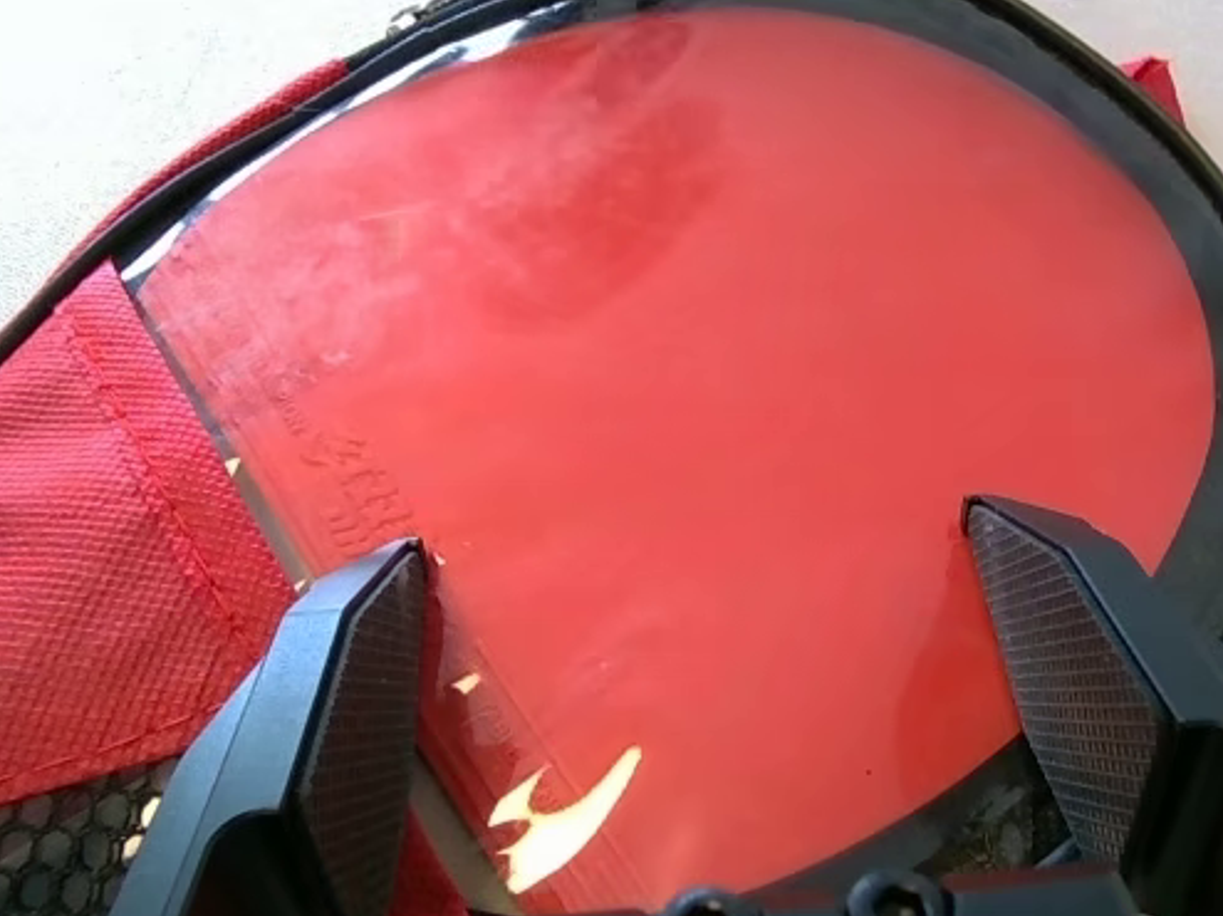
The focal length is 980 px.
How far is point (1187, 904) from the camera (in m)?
0.087
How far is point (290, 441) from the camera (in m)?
0.137
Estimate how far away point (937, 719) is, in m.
0.122
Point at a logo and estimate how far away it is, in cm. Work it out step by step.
Pixel: (558, 833)
Edges: (502, 853), (639, 755)
Size in pixels = sqrt((639 - 502)**2 + (853 - 755)**2) = 168 px
Physical size ~ 2.0 cm
Depth = focal length * physical size / size in pixels = 980 * 2.0 / 168 = 11.7 cm
